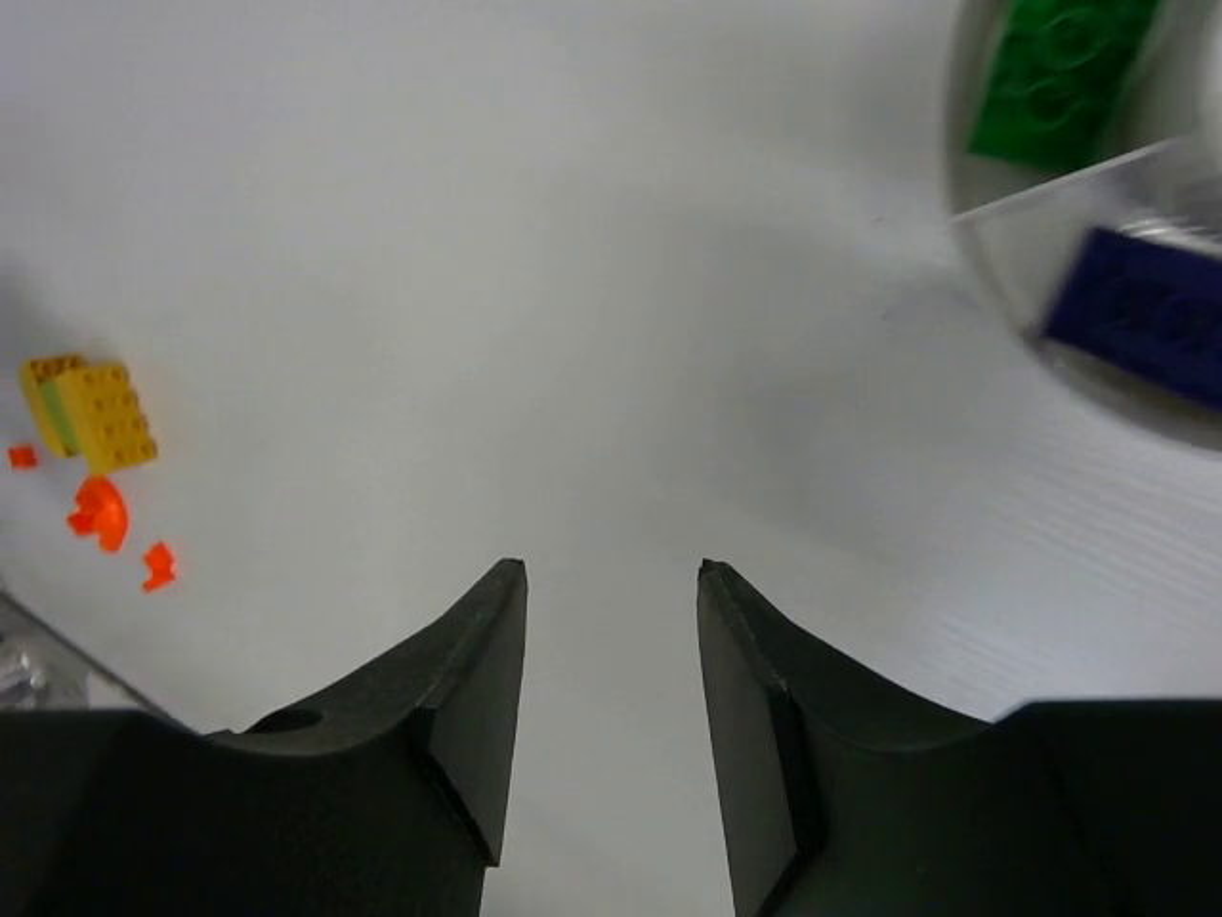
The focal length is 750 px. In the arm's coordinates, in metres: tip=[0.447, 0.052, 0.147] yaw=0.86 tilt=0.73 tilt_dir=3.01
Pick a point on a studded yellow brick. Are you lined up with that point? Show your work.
Studded yellow brick: pixel (100, 400)
Where the gripper would land if lowered straight down: (796, 425)
Gap right in the picture: about -0.415 m
Gap up in the picture: about -0.017 m (measured in the arm's xy plane; from this camera angle, the point appears above the landing spot)
Picture right, in the arm's axes = (cos(yaw), sin(yaw)) = (cos(0.86), sin(0.86)) = (0.652, 0.758)
Picture up, in the arm's axes = (-sin(yaw), cos(yaw)) = (-0.758, 0.652)
Move = gap right * picture right + gap up * picture up = -0.415 * (0.652, 0.758) + (-0.017) * (-0.758, 0.652) = (-0.258, -0.326) m
New position = tip + move = (0.447, 0.052) + (-0.258, -0.326) = (0.189, -0.274) m
Distance to move = sqrt((-0.258)^2 + (-0.326)^2) = 0.416 m
Lined up (within 0.02 m)? 0.416 >= 0.02, so no
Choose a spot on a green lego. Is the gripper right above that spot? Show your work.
Green lego: pixel (1066, 56)
Where the gripper would land if lowered straight down: (796, 425)
Gap right in the picture: about 0.073 m
Gap up in the picture: about 0.109 m
Picture right, in the arm's axes = (cos(yaw), sin(yaw)) = (cos(0.86), sin(0.86)) = (0.652, 0.758)
Picture up, in the arm's axes = (-sin(yaw), cos(yaw)) = (-0.758, 0.652)
Move = gap right * picture right + gap up * picture up = 0.073 * (0.652, 0.758) + 0.109 * (-0.758, 0.652) = (-0.035, 0.126) m
New position = tip + move = (0.447, 0.052) + (-0.035, 0.126) = (0.412, 0.178) m
Distance to move = sqrt((-0.035)^2 + 0.126^2) = 0.131 m
Lined up (within 0.02 m)? 0.131 >= 0.02, so no
